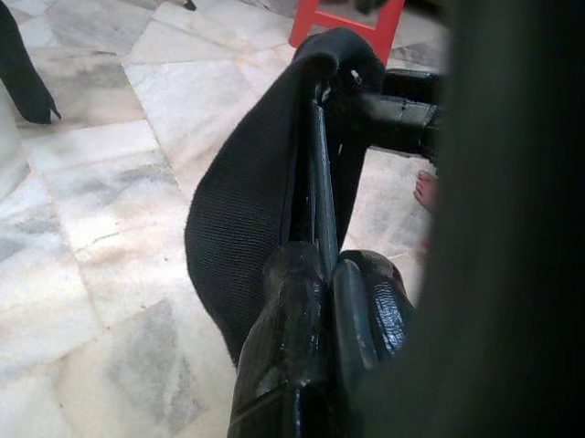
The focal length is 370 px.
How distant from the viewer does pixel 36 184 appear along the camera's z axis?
877 mm

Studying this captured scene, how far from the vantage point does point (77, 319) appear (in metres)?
0.756

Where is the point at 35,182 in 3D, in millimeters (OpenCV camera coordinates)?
(-621, -90, 879)

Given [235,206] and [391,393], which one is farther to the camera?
[235,206]

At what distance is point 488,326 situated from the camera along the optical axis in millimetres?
56

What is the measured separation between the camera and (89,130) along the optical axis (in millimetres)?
966

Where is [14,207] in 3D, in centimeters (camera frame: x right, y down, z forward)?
(-64.5, -2.8, 84.5)

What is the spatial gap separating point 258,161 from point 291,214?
0.025 metres

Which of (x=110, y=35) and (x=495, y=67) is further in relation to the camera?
(x=110, y=35)

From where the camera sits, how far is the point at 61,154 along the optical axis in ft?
3.027

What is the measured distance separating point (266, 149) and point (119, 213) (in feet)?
2.800

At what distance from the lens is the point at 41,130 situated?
94.4 cm

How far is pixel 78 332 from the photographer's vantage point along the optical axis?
2.447 ft

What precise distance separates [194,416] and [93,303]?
1.026ft

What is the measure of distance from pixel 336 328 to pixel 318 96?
89mm

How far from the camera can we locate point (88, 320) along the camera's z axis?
29.86 inches

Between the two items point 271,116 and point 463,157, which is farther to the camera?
point 271,116

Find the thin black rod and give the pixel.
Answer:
(317, 202)
